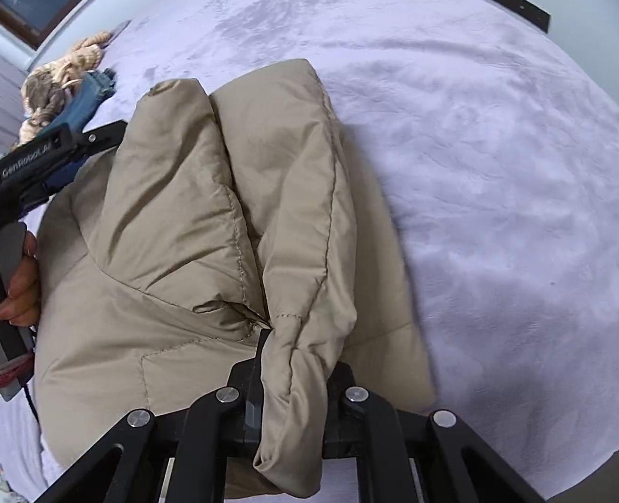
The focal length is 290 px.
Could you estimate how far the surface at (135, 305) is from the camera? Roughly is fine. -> Estimated at 17 centimetres.
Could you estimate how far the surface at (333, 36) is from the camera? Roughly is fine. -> Estimated at 29 centimetres.
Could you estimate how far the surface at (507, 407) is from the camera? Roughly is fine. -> Estimated at 13 centimetres.
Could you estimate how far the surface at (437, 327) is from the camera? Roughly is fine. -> Estimated at 16 centimetres.
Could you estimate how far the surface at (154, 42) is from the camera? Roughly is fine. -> Estimated at 57 centimetres.
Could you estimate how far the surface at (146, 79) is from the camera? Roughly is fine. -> Estimated at 43 centimetres.
